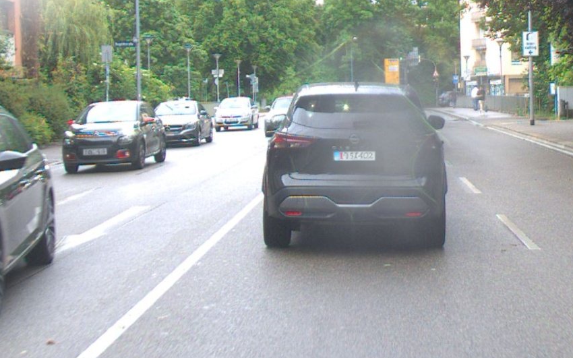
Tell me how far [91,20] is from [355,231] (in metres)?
47.5

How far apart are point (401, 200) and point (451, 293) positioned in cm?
155

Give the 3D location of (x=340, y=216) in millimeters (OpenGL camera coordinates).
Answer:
(495, -321, -10022)

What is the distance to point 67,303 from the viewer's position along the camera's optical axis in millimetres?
8543

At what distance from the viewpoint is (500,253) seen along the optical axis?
1027cm

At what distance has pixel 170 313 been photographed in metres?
7.84

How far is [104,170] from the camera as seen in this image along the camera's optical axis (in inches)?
985

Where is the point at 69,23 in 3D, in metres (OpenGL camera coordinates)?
(-10.58, 7.26, -54.28)

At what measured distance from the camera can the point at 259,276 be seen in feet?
31.1

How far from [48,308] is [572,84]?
138ft

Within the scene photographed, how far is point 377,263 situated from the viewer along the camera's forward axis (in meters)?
9.98

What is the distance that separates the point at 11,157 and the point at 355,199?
10.0 ft

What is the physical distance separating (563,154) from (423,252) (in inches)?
644

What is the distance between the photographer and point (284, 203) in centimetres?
1000

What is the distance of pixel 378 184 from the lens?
393 inches

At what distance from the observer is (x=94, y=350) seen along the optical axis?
676cm

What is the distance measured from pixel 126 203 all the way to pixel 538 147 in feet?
50.6

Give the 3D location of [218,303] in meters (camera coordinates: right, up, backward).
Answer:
(-0.49, -0.86, -8.18)
